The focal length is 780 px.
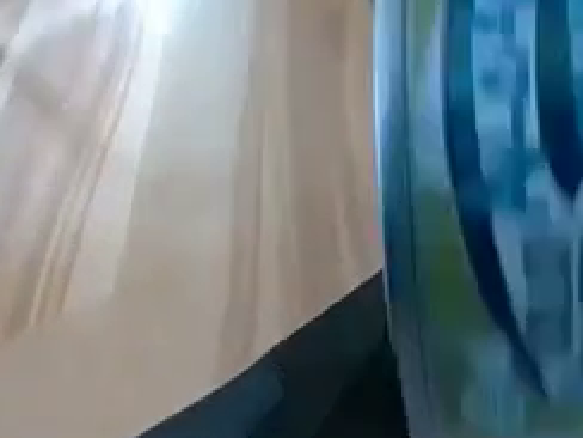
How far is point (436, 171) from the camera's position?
0.235 feet

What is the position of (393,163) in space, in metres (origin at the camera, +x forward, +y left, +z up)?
(0.073, -0.010, 0.005)

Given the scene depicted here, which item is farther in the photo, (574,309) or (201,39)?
(201,39)

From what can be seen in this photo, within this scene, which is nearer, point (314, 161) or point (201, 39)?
point (314, 161)

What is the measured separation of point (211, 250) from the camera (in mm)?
208

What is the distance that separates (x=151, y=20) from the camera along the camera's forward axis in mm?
316

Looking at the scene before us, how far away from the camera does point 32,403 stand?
20.8cm

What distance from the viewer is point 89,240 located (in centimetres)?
24.0

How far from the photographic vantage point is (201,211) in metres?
0.221

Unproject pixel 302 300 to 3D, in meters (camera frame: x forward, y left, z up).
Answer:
(0.179, -0.003, -0.018)

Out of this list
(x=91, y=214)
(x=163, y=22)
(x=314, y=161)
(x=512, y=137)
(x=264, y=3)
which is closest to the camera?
(x=512, y=137)

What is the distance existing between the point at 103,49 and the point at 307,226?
0.162m

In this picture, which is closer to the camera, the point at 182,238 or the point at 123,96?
the point at 182,238

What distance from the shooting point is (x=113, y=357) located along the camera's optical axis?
0.202 meters

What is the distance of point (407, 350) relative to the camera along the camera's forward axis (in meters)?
0.078

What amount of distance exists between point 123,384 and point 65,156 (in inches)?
4.31

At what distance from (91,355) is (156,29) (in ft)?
0.476

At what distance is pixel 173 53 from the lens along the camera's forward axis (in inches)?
11.31

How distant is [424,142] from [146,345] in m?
0.139

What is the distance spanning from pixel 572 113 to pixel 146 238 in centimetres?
17.1

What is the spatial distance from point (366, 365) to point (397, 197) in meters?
0.016

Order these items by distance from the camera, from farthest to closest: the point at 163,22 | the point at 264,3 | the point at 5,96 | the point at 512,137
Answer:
1. the point at 5,96
2. the point at 163,22
3. the point at 264,3
4. the point at 512,137

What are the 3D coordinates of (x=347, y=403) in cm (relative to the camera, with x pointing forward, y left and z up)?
(6.9, -0.5, -1.6)
